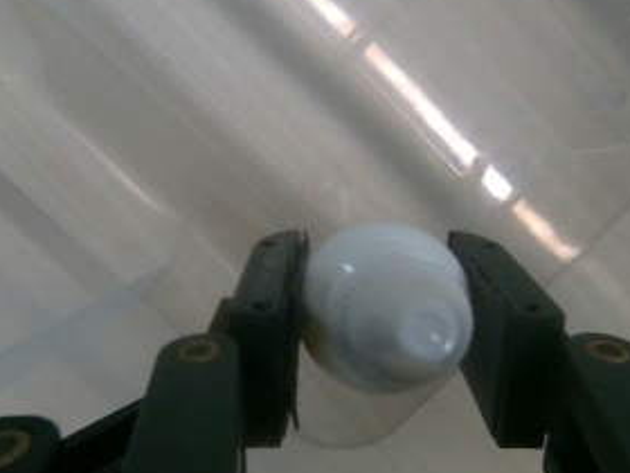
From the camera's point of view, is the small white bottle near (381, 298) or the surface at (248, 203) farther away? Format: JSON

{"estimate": "surface at (248, 203)"}

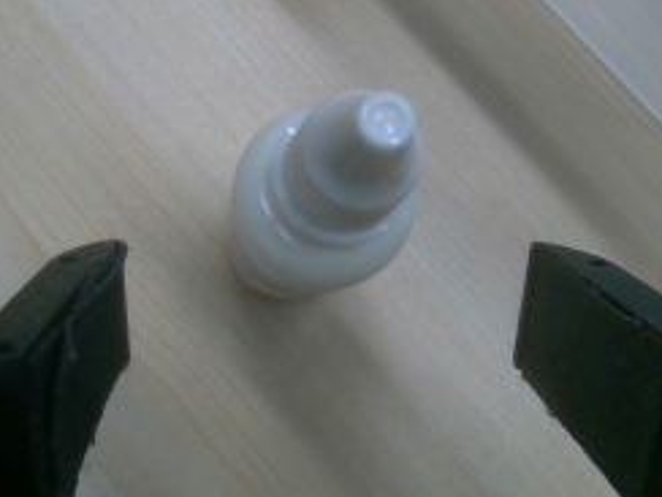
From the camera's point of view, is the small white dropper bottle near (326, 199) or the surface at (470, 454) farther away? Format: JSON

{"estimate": "surface at (470, 454)"}

